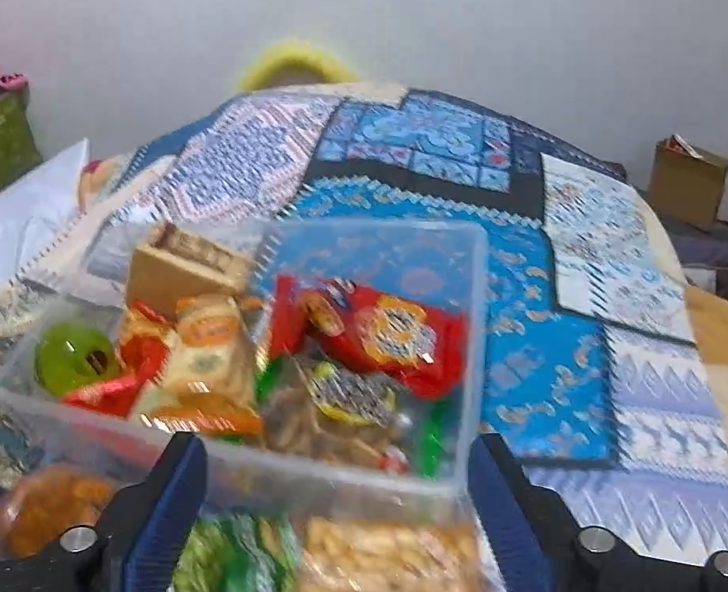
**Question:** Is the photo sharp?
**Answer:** No, it looks soft and somewhat blurry.

**Question:** depth from camera for the green packet at (238, 559)
**Answer:** 17.2 cm.

**Question:** How far is the point at (690, 391) from where the picture was taken?
**Answer:** 25.8 cm.

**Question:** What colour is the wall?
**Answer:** Pale grey

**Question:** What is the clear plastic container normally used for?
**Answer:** It is normally used for storing and carrying things.

